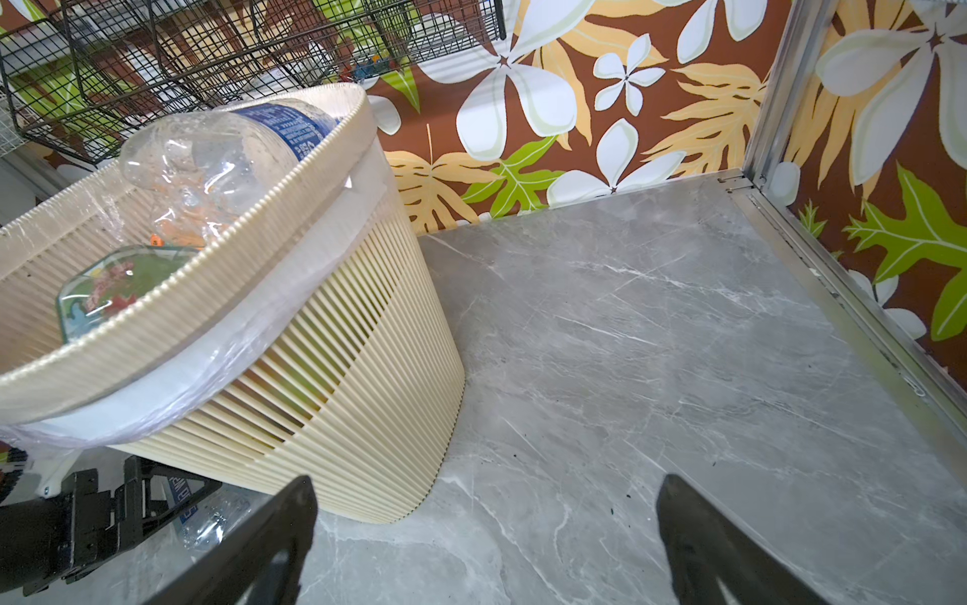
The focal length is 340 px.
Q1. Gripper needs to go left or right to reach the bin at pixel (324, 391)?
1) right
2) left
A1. 2

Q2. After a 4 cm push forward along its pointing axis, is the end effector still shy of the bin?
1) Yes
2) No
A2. 1

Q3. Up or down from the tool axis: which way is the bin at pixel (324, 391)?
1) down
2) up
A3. 1

